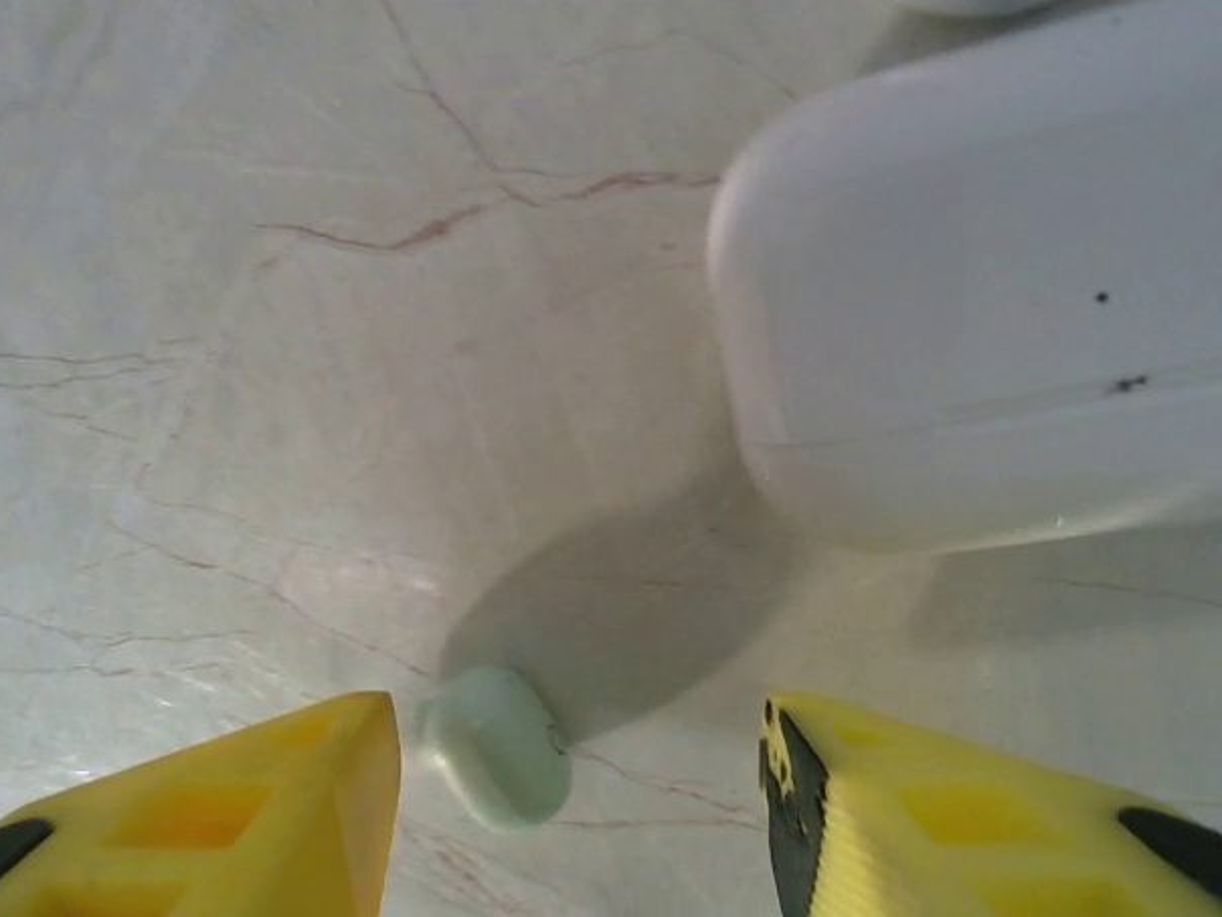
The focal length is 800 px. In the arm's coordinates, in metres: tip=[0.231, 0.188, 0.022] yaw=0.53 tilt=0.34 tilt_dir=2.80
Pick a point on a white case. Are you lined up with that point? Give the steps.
White case: pixel (978, 310)
Spot straight below the gripper: (597, 681)
Offset right in the image ≈ 0.037 m
Offset up in the image ≈ 0.049 m
Image right, in the arm's axes = (cos(yaw), sin(yaw)) = (cos(0.53), sin(0.53)) = (0.863, 0.506)
Image up, in the arm's axes = (-sin(yaw), cos(yaw)) = (-0.506, 0.863)
Move = offset right × image right + offset up × image up = 0.037 × (0.863, 0.506) + 0.049 × (-0.506, 0.863) = (0.007, 0.061) m
Goal = tip + move = (0.231, 0.188) + (0.007, 0.061) = (0.238, 0.249) m
Length of the move = √(0.007² + 0.061²) = 0.061 m
Lined up (within 0.02 m)? 0.061 ≥ 0.02, so no
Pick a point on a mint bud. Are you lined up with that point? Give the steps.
Mint bud: pixel (492, 747)
Spot straight below the gripper: (597, 681)
Offset right in the image ≈ -0.013 m
Offset up in the image ≈ -0.008 m
Image right, in the arm's axes = (cos(yaw), sin(yaw)) = (cos(0.53), sin(0.53)) = (0.863, 0.506)
Image up, in the arm's axes = (-sin(yaw), cos(yaw)) = (-0.506, 0.863)
Move = offset right × image right + offset up × image up = -0.013 × (0.863, 0.506) + (-0.008) × (-0.506, 0.863) = (-0.007, -0.013) m
Goal = tip + move = (0.231, 0.188) + (-0.007, -0.013) = (0.224, 0.175) m
Length of the move = √((-0.007)² + (-0.013)²) = 0.015 m
Lined up (within 0.02 m)? 0.015 < 0.02, so yes
